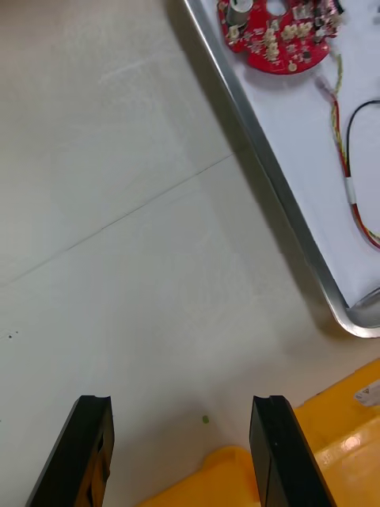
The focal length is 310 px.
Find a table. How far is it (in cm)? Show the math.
Pixel: (119, 237)
Endpoints: (189, 474), (190, 30)
Apparent size = √((190 - 189)² + (474 - 30)²) = 444 px
True size ≈ 37.5 cm
Distance = focal length × true size / apparent size = 310 × 37.5 / 444 = 26.2 cm
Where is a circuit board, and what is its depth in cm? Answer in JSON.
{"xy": [276, 36], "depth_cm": 22.8}
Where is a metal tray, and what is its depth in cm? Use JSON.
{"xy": [268, 170], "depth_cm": 24.5}
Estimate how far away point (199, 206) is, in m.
0.252
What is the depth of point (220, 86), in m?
0.244
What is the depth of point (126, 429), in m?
0.269
